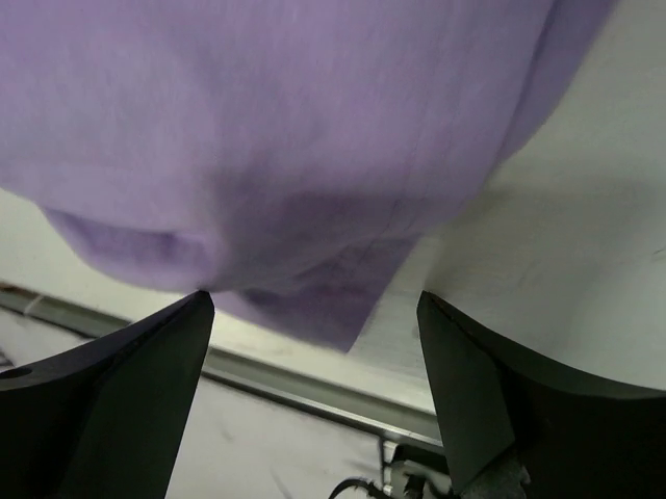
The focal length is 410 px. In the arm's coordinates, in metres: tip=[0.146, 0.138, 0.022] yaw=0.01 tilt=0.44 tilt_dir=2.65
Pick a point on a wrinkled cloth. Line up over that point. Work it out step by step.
Wrinkled cloth: pixel (257, 153)
Spot straight below the gripper: (326, 284)
Offset right in the image ~ -0.017 m
Offset up in the image ~ 0.054 m
Image right, in the arm's axes = (cos(yaw), sin(yaw)) = (cos(0.01), sin(0.01)) = (1.000, 0.010)
Image up, in the arm's axes = (-sin(yaw), cos(yaw)) = (-0.010, 1.000)
Move = offset right * image right + offset up * image up = -0.017 * (1.000, 0.010) + 0.054 * (-0.010, 1.000) = (-0.018, 0.054) m
New position = tip + move = (0.146, 0.138) + (-0.018, 0.054) = (0.128, 0.192) m
Length of the move = sqrt((-0.018)**2 + 0.054**2) = 0.057 m
Lined up to begin with (within 0.02 m)? 0.057 >= 0.02, so no
